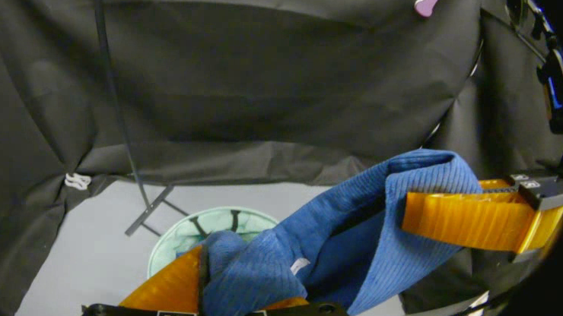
Looking at the spot at (225, 169) and the spot at (275, 61), the camera sits closer to the spot at (275, 61).
Relative to the camera, the spot at (168, 39) sits at a depth of 467 mm.
Of the spot at (241, 96) and the spot at (405, 115), the camera is farther from the spot at (405, 115).
